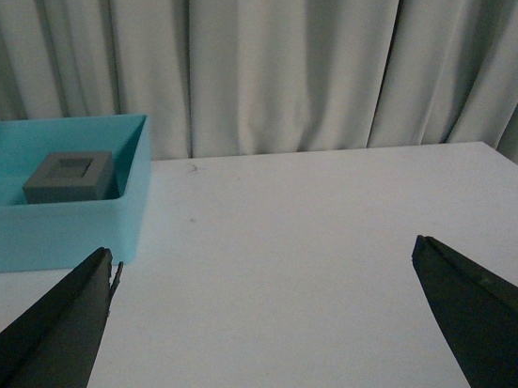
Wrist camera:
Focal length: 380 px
(1) teleop check: sideways distance from claw to the square-recess gray cube at (70,176)? No need to be exact.
Solution: 0.20 m left
(2) How far is the square-recess gray cube at (70,176) from where the picture was taken? No need to be exact.
Solution: 0.48 m
